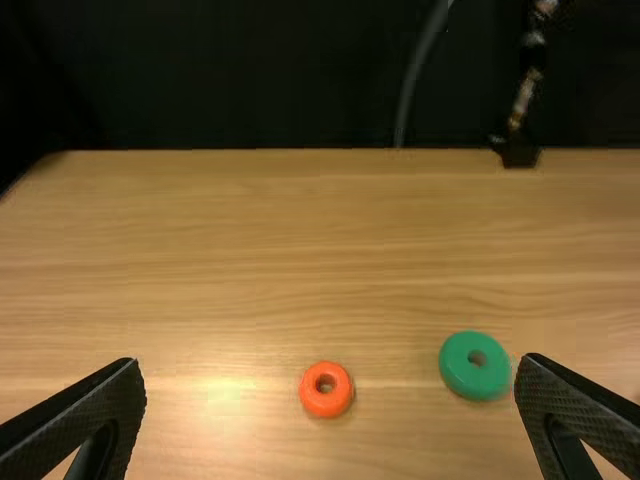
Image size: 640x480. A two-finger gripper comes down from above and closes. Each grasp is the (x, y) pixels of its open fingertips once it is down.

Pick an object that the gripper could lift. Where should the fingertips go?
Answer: [[286, 394], [364, 393]]

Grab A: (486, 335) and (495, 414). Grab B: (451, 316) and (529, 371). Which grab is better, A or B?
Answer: A

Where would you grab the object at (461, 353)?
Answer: [[430, 342], [516, 397]]

